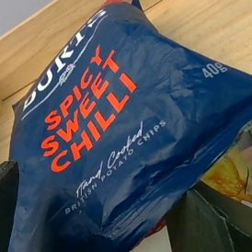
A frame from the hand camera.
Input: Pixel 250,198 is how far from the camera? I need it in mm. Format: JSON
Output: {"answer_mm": 312}
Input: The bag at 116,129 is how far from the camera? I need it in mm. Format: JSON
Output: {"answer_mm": 136}
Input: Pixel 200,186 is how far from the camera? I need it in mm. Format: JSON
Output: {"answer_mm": 116}
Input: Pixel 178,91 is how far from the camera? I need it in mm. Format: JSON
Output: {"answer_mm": 124}
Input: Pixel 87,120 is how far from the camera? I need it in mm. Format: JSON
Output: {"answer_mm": 152}
